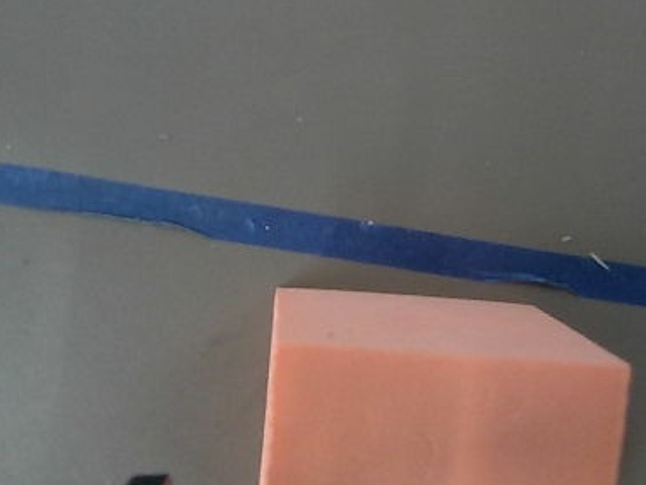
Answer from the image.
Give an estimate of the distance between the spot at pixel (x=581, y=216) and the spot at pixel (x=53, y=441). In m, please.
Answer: 0.136
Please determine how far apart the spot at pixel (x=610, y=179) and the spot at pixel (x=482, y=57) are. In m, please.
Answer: 0.043
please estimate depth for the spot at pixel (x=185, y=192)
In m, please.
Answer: 0.187
